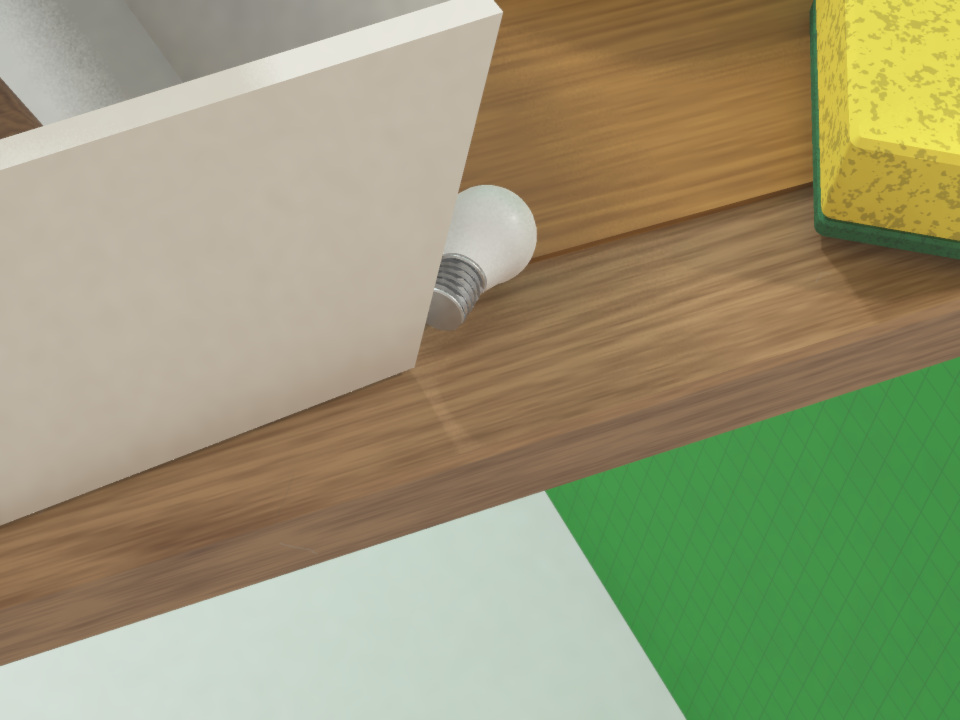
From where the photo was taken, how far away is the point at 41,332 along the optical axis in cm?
55.4

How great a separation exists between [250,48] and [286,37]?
0.022 metres

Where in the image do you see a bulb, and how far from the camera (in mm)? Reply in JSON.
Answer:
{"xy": [480, 251], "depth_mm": 652}

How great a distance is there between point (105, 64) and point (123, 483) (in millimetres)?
133

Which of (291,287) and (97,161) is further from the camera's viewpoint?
(291,287)

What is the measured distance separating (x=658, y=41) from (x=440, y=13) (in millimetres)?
195

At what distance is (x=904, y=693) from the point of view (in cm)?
132.8

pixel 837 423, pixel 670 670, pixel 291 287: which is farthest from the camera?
pixel 670 670

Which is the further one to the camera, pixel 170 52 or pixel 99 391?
pixel 170 52

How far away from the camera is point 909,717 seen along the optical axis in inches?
52.37

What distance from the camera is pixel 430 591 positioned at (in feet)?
5.166

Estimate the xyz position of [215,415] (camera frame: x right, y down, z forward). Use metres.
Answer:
(-0.062, 0.013, 0.617)

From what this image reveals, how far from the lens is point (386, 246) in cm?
60.3

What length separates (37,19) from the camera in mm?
701

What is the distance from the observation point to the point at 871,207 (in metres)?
0.695

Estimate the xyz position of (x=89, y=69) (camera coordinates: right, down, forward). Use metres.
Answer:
(-0.102, -0.076, 0.692)

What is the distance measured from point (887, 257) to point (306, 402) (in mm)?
171

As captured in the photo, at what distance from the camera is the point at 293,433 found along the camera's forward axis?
635mm
